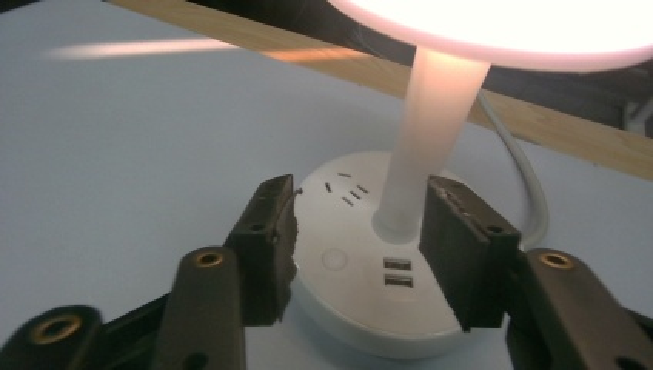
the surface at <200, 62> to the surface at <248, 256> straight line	29.9 cm
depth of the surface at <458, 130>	11.8 cm
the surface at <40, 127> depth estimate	25.0 cm
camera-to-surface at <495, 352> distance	16.4 cm
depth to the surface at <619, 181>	24.9 cm
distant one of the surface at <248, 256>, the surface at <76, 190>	The surface at <76, 190>
